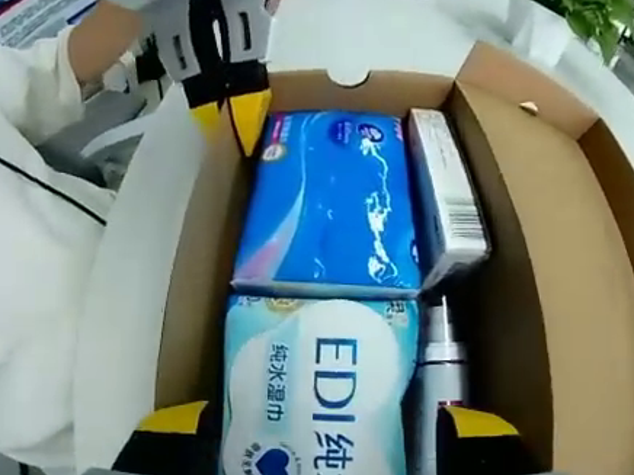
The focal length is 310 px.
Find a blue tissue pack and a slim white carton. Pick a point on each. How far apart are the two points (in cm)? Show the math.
Blue tissue pack: pixel (335, 201), depth ~ 16.3 cm
Slim white carton: pixel (448, 201), depth ~ 15.4 cm
Gap in the image plane ~ 6.2 cm
Depth gap = 16.3 - 15.4 = 0.9 cm
Straight-line distance = sqrt(gap in the image plane**2 + depth gap**2) = sqrt(6.2**2 + 0.9**2) = 6.3 cm
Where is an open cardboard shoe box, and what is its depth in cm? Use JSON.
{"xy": [553, 266], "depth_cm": 11.3}
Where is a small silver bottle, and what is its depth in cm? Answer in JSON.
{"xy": [439, 368], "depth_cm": 15.2}
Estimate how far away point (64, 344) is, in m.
0.19
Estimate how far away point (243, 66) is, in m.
0.15
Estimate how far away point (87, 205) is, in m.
0.24
